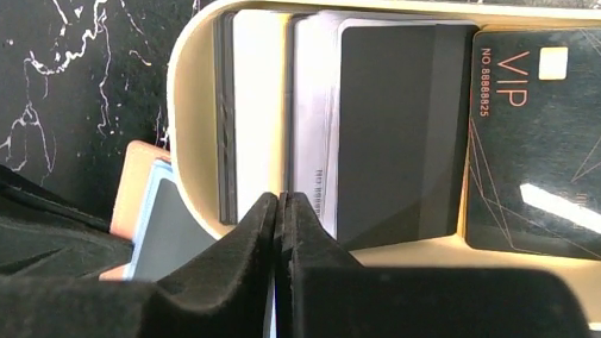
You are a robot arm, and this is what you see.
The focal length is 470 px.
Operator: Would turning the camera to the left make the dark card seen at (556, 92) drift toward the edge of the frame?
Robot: Yes.
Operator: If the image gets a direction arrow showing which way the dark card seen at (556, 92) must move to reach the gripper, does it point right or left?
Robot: Left.
